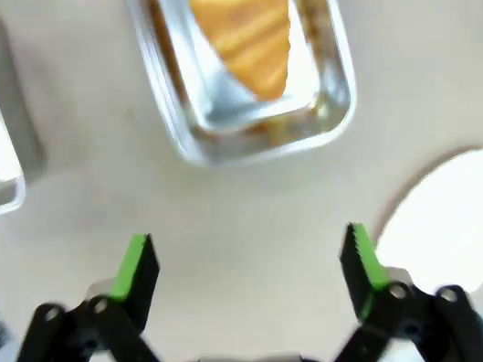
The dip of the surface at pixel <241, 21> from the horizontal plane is 11 degrees.
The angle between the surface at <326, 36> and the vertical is 2 degrees.
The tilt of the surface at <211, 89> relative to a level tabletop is 1 degree.
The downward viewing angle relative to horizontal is 67 degrees.
